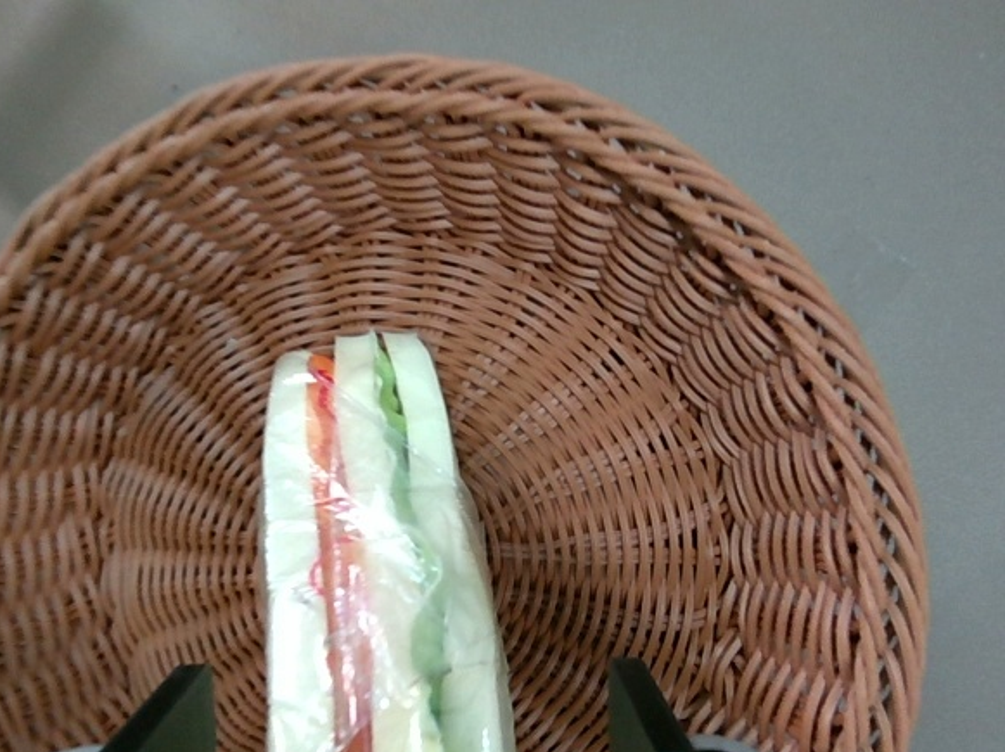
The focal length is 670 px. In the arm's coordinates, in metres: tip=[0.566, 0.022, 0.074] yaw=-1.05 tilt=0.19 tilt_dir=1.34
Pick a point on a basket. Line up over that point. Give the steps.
Basket: at (687, 476)
Where the gripper would land: (406, 639)
Offset right in the picture ≈ 0.078 m
Offset up in the picture ≈ 0.032 m
Picture right, in the arm's axes = (cos(yaw), sin(yaw)) = (cos(-1.05), sin(-1.05)) = (0.498, -0.867)
Picture up, in the arm's axes = (-sin(yaw), cos(yaw)) = (0.867, 0.498)
Move = offset right × picture right + offset up × picture up = 0.078 × (0.498, -0.867) + 0.032 × (0.867, 0.498) = (0.067, -0.052) m
Goal = tip + move = (0.566, 0.022) + (0.067, -0.052) = (0.633, -0.030) m
Distance to move = √(0.067² + (-0.052)²) = 0.085 m
Lined up before moving (within 0.02 m)? 0.085 ≥ 0.02, so no
